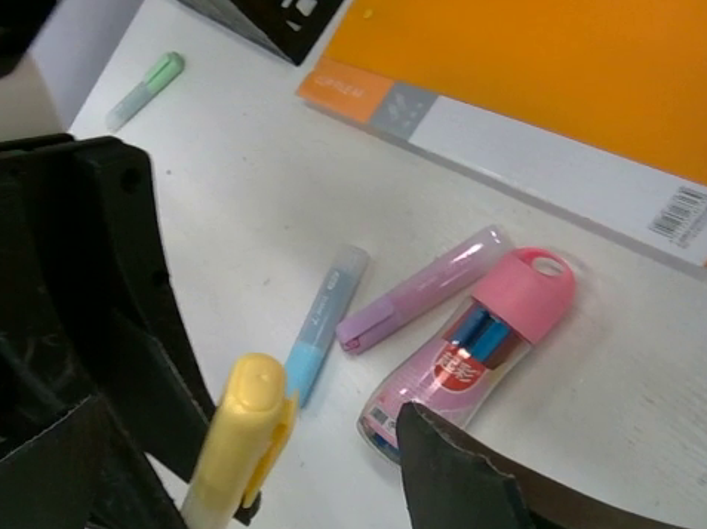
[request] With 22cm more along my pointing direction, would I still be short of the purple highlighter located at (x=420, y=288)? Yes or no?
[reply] No
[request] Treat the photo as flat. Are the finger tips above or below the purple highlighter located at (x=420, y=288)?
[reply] In the photo, the finger tips are below the purple highlighter located at (x=420, y=288).
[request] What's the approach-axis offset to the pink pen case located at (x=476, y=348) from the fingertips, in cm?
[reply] Something like 10.3cm.
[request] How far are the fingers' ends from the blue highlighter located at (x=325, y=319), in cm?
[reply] 24.6cm from the fingertips.
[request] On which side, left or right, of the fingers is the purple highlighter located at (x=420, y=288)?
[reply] For the purple highlighter located at (x=420, y=288), it's right.
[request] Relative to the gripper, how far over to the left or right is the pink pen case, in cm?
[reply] Just about 10.6cm to the right.
